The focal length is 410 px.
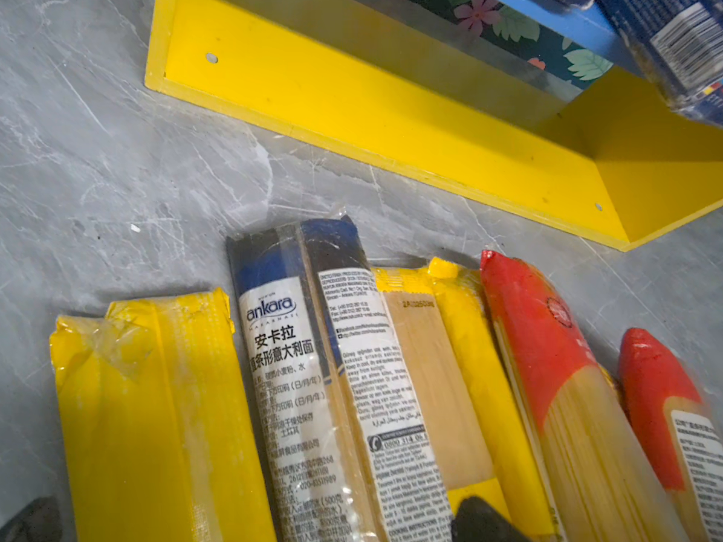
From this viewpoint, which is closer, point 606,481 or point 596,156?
point 606,481

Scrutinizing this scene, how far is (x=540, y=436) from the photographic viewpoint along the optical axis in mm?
255

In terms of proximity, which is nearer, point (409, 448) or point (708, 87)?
point (409, 448)

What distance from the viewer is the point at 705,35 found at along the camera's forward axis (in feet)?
0.845

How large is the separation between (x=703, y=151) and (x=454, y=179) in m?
0.249

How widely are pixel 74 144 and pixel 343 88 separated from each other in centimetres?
22.6

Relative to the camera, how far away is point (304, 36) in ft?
1.206

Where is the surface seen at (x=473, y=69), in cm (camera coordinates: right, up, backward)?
(11.7, 21.0, -50.7)

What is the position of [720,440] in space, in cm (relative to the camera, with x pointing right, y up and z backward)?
(22.5, -10.4, -32.5)

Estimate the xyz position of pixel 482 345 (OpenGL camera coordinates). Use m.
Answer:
(0.072, -0.045, -0.282)

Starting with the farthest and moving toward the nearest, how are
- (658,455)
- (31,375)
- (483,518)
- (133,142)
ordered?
(658,455)
(133,142)
(31,375)
(483,518)

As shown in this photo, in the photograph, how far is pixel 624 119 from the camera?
54.5 cm

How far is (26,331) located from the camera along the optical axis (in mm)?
160

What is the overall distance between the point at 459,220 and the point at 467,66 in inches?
8.20

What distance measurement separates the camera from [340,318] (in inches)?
8.56

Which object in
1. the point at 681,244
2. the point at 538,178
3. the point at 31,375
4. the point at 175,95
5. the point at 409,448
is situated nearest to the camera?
the point at 31,375

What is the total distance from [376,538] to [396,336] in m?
0.096

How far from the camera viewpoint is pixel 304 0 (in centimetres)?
39.3

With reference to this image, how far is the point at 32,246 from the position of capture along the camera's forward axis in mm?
177

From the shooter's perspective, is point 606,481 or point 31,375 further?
point 606,481

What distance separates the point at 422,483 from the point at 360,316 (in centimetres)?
7.9

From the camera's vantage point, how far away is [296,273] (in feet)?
0.730

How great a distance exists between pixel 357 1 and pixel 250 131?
0.272m
